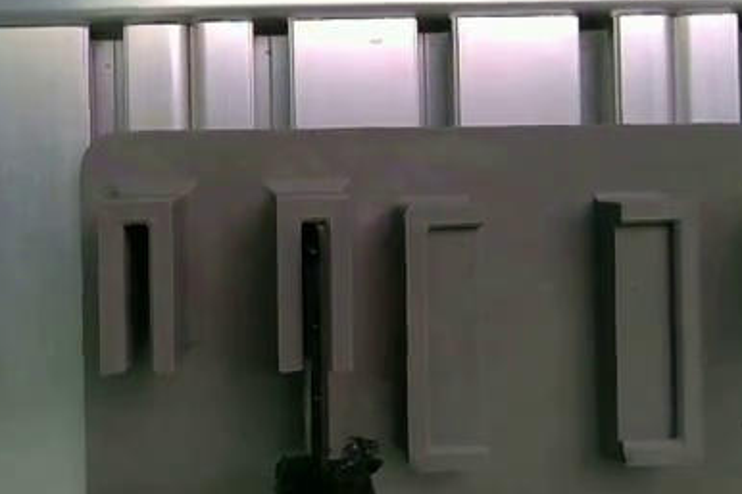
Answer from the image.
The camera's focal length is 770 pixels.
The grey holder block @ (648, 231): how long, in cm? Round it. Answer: 6 cm
